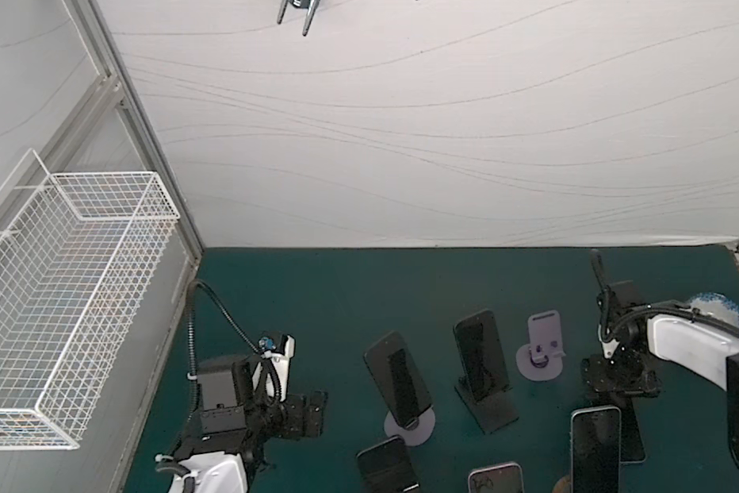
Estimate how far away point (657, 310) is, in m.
0.772
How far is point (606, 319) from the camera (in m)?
0.875
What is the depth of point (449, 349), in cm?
90.9
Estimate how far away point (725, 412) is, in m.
0.591
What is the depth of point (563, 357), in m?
1.036
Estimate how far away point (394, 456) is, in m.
0.792
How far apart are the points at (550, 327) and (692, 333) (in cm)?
33.4
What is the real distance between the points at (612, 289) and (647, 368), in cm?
12.6
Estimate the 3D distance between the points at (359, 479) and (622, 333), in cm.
40.6
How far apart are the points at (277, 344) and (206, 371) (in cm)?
12.8
